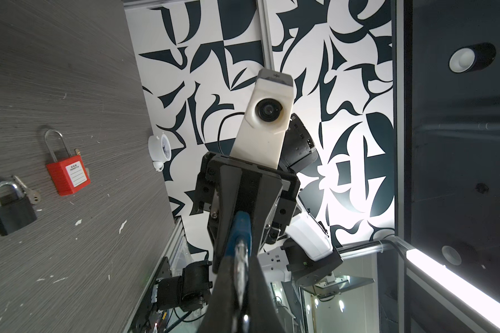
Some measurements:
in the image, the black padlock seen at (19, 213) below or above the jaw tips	above
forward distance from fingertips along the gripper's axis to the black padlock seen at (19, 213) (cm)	10.1
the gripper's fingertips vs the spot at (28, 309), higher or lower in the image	higher
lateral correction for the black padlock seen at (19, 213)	left
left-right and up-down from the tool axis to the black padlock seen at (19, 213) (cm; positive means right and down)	[-23.7, 5.3]
